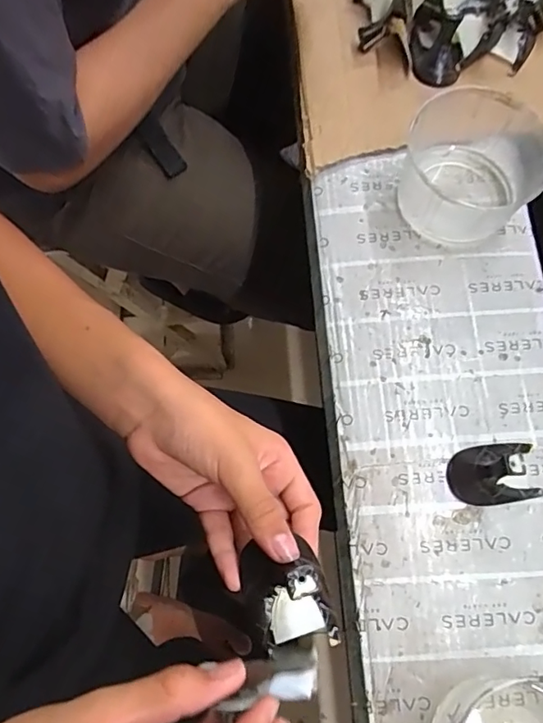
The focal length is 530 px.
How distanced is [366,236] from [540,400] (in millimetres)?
208

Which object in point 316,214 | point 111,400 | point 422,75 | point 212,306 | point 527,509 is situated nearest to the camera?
point 111,400

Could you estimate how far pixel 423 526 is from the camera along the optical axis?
405mm

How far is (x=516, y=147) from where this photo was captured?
1.718 feet

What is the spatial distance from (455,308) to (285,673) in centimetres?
35.0

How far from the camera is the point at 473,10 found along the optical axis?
573 millimetres

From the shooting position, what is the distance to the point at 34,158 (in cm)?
51.5

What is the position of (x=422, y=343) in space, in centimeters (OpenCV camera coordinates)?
(12.7, -0.9, 46.8)

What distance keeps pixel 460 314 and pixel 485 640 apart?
26.8 cm

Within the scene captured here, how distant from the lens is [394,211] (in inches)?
20.43

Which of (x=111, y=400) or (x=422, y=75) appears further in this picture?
(x=422, y=75)

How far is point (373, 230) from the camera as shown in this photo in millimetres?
510

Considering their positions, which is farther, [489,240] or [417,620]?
[489,240]

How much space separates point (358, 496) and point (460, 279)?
216 mm

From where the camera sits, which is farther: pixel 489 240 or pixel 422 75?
pixel 422 75

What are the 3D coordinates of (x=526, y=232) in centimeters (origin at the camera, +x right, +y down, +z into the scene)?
(23.2, -11.0, 52.3)

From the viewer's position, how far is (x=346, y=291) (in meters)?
0.48

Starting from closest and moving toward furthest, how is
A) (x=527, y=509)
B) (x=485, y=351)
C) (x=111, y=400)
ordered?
(x=111, y=400), (x=527, y=509), (x=485, y=351)

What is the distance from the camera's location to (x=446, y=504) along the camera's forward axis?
41.3cm

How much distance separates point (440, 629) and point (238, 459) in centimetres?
22.0

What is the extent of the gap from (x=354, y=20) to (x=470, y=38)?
0.379 feet

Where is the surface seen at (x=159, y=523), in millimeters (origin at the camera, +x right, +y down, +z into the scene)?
(-118, 173, 530)

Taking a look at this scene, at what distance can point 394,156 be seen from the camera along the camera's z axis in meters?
0.54
